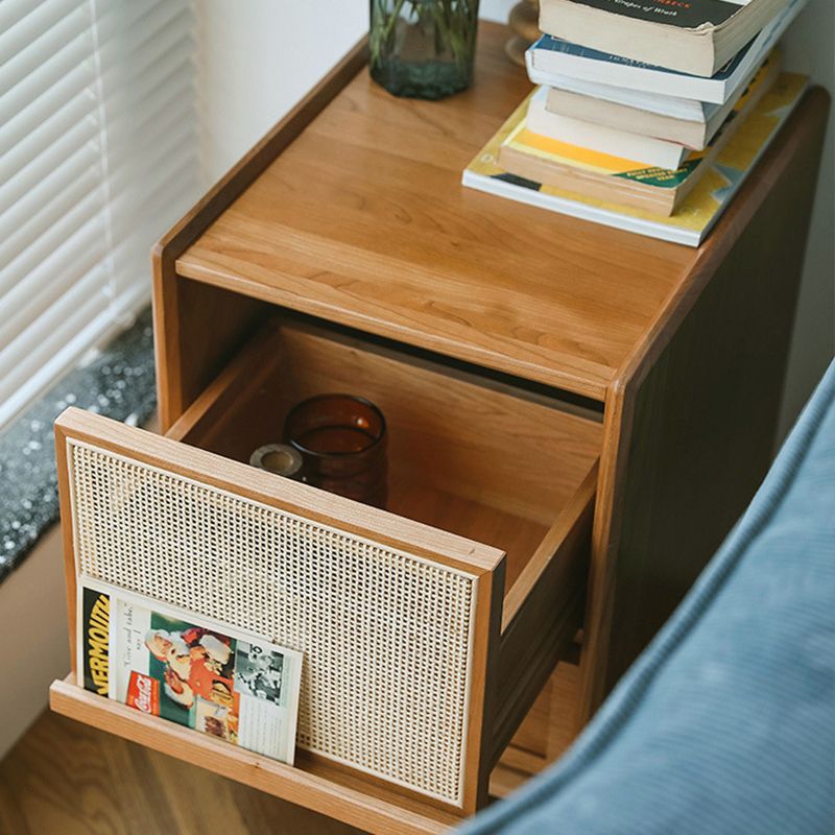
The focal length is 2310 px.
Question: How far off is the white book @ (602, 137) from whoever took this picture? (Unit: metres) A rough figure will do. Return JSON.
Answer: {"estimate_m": 1.82}

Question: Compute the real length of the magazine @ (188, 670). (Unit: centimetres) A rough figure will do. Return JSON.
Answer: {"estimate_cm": 18}

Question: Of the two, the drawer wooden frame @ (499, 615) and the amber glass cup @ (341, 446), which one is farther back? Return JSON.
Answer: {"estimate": "amber glass cup"}

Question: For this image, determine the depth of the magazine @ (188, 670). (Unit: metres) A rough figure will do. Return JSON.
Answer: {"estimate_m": 1.69}

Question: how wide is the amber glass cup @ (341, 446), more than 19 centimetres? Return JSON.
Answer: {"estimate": false}

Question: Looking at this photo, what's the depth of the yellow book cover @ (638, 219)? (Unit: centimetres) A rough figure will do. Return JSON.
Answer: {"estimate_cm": 181}

